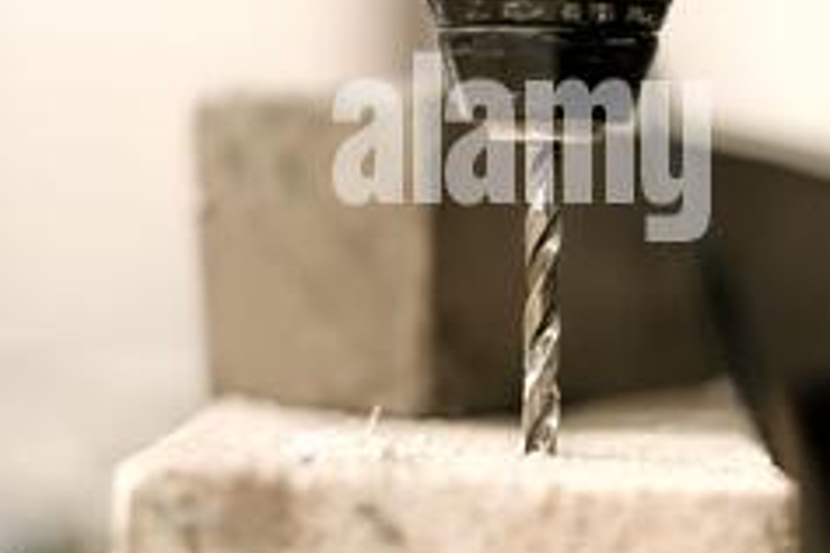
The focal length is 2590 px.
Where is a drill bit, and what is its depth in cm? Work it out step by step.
Position in the image: (541, 299)
Edges: (541, 453), (544, 141)
Size in pixels = sqrt((544 - 541)**2 + (453 - 141)**2) = 312 px
True size ~ 5.7 cm
Depth = focal length * true size / size in pixels = 2590 * 5.7 / 312 = 47.3 cm
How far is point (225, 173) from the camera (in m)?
0.555
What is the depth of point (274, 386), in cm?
54.4
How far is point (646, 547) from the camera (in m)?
0.458
